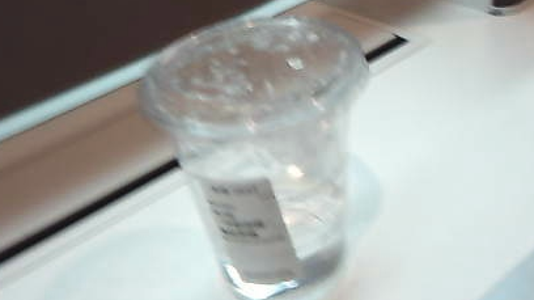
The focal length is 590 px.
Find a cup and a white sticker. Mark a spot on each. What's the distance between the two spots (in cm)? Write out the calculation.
Cup: at (251, 96), depth ≈ 22.8 cm
White sticker: at (244, 207), depth ≈ 24.2 cm
Gap across the image ≈ 4.5 cm
Depth gap = 24.2 − 22.8 = 1.4 cm
Straight-line distance = √(gap across the image² + depth gap²) = √(4.5² + 1.4²) = 4.7 cm
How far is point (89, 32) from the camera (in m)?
0.465
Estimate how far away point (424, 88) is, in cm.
43.2
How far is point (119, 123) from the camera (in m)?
0.453
